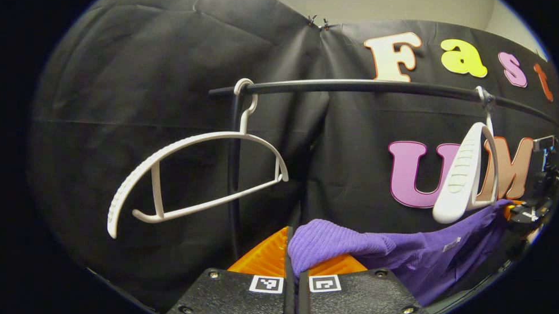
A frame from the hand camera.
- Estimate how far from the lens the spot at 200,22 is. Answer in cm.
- 34.8 cm
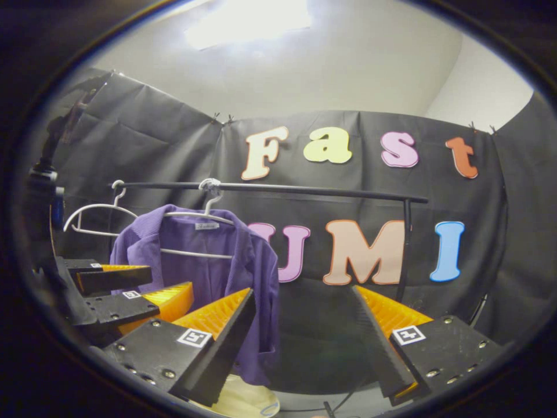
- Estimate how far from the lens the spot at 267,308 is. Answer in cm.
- 44.2 cm
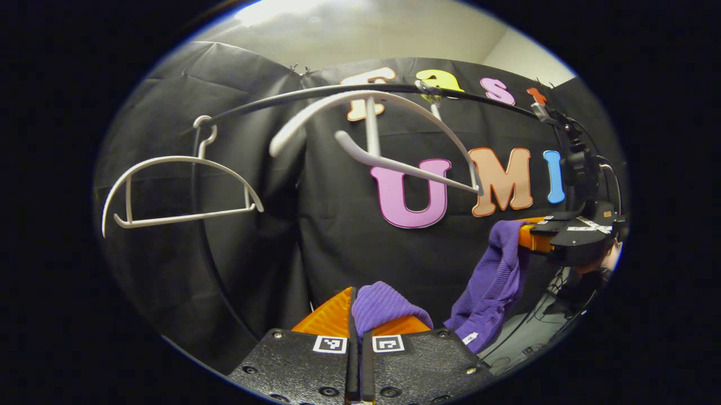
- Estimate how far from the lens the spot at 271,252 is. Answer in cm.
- 57.4 cm
